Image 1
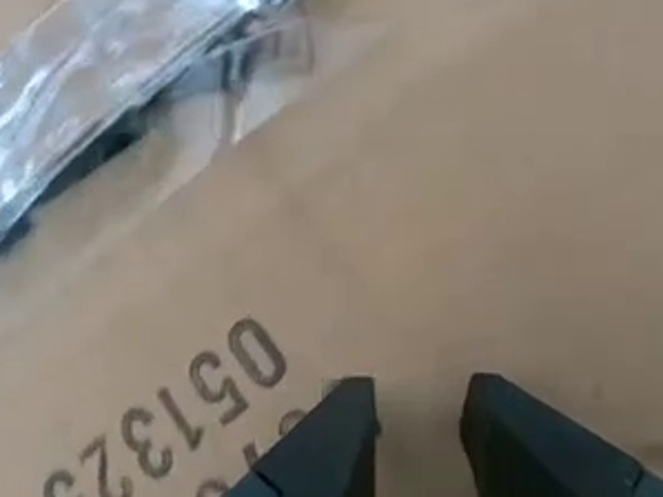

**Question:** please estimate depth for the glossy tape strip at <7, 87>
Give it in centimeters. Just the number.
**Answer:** 15.9

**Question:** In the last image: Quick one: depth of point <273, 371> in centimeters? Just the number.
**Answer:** 12.5

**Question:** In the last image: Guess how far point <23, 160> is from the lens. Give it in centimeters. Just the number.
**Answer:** 15.1

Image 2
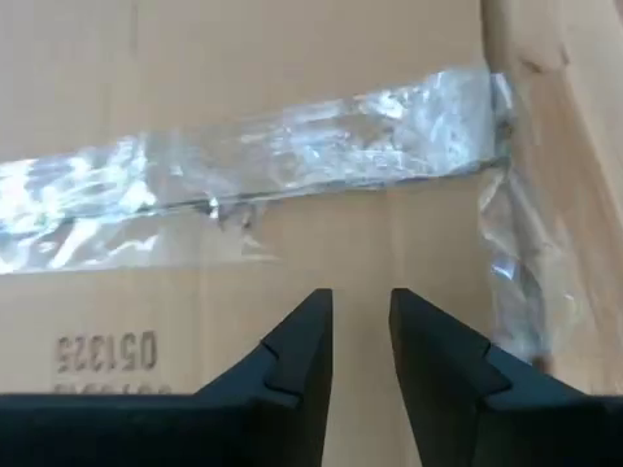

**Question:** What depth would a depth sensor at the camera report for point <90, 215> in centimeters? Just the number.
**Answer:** 15.2

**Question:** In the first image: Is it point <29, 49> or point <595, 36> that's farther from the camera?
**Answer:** point <29, 49>

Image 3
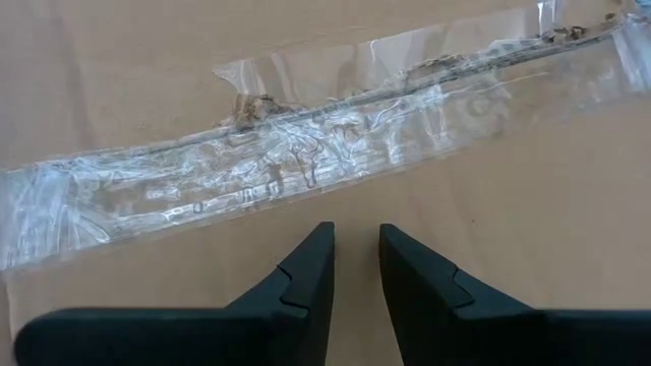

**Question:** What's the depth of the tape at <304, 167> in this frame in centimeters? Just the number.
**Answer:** 11.5

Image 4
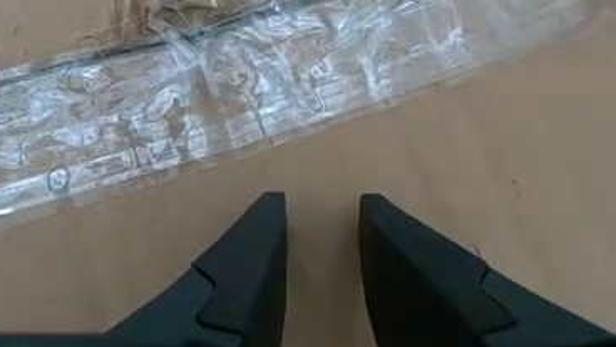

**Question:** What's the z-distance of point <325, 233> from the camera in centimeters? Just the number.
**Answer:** 11.5

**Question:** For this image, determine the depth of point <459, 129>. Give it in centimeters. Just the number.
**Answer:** 12.3

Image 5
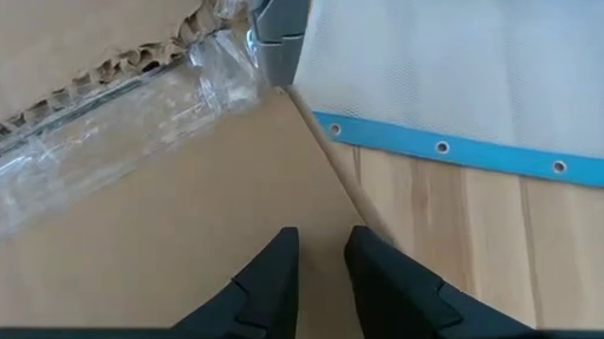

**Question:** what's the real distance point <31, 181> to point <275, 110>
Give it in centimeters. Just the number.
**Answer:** 8.5

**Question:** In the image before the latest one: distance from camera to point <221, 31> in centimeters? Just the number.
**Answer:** 11.5

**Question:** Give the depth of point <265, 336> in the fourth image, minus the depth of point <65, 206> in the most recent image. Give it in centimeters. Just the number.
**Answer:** -5.0

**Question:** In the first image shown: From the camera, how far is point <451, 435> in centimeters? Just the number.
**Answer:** 11.3

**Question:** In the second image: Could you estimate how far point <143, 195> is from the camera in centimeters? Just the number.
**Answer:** 14.6

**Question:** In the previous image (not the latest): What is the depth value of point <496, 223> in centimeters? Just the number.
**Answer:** 12.1

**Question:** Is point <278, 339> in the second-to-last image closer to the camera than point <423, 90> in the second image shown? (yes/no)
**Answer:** Yes.

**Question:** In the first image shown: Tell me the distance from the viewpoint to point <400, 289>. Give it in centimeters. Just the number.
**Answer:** 12.4

